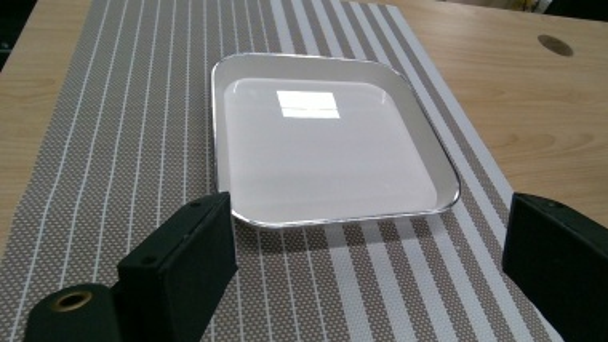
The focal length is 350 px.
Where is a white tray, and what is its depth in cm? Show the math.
Pixel: (330, 155)
Opposite edges: (214, 144), (435, 131)
Size in pixels = √((435 - 214)² + (144 - 131)²) = 221 px
True size ≈ 15.5 cm
Distance from the camera = focal length · true size / size in pixels = 350 · 15.5 / 221 = 24.5 cm
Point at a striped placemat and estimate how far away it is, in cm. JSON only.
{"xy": [375, 301], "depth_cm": 18.2}
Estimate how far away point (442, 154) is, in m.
0.24
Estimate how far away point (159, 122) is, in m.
0.22
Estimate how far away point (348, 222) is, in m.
0.19
